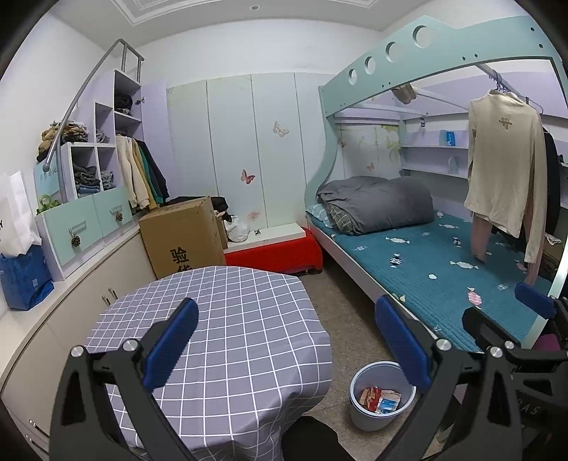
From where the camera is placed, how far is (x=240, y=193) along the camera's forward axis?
73.55 inches

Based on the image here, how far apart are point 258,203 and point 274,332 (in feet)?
5.390

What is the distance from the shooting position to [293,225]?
77.36 inches

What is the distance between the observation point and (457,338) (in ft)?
1.618

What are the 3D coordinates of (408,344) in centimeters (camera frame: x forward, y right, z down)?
(7.6, 5.4, 4.7)

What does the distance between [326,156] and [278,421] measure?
1974 millimetres

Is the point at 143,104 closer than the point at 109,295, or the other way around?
the point at 109,295

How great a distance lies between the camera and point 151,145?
1474mm

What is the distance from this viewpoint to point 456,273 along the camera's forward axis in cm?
82.5

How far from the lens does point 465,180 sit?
4.277 ft

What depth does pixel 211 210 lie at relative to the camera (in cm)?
141.3

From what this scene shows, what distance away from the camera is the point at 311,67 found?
160.1 cm

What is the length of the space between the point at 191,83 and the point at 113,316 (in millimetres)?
1906

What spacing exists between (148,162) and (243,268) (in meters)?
1.311

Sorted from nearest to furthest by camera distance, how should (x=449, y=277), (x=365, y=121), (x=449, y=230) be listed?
(x=449, y=277)
(x=449, y=230)
(x=365, y=121)

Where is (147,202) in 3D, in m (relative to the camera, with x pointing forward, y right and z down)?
(1.247, -0.932, -0.229)

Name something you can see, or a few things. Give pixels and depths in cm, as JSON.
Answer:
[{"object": "brown cardboard box", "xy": [183, 235], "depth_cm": 118.2}, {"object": "rolled grey quilt", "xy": [376, 204], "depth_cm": 143.5}, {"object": "low red-covered platform", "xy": [277, 251], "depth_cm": 172.2}, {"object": "bed", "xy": [443, 269], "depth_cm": 88.8}, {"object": "small pale blue bin", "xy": [382, 394], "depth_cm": 66.2}, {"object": "table", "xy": [227, 319], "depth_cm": 42.4}]
